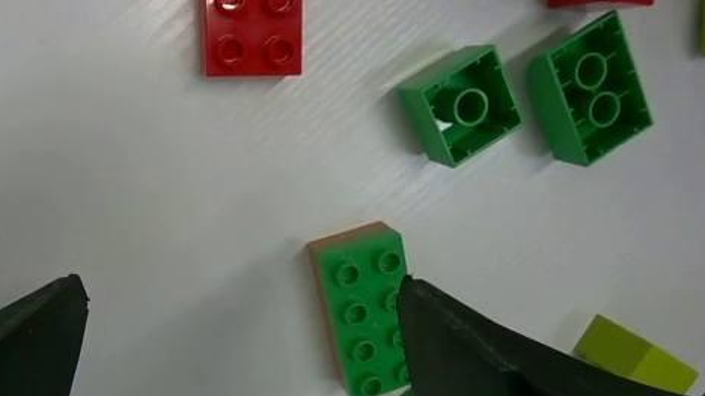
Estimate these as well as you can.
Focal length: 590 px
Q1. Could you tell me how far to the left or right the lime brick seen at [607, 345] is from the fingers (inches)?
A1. 6.2 in to the right

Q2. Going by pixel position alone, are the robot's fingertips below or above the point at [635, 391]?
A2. above

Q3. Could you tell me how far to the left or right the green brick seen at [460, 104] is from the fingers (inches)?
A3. 3.1 in to the right

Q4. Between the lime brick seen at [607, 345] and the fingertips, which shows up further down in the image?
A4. the lime brick seen at [607, 345]

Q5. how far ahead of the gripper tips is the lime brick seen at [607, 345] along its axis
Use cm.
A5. about 3.9 cm

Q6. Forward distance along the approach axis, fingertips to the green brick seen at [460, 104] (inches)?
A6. about 3.4 in

